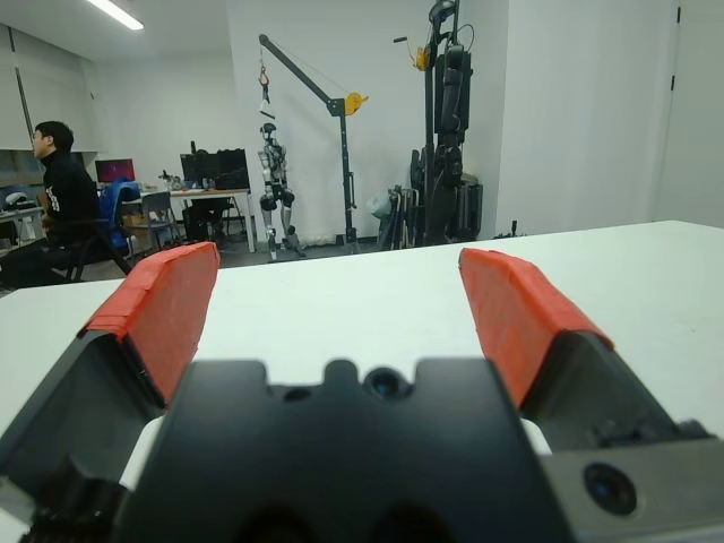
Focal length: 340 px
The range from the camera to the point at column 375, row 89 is 2.26 m.
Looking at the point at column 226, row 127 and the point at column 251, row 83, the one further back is the point at column 226, row 127.
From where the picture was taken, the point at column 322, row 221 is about 2.58 m away.
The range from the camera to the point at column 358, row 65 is 2.22 m.
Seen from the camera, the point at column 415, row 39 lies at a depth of 2.16 m.
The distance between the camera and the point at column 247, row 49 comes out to 2.20 m.
